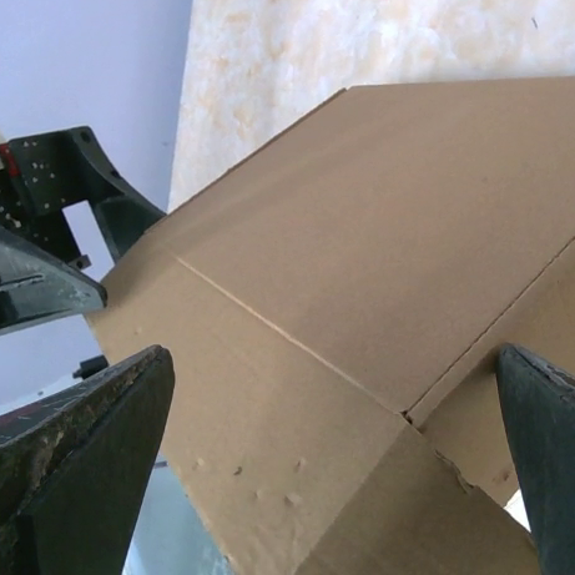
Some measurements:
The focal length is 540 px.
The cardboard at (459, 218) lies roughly 7.4 centimetres from the fingertips.
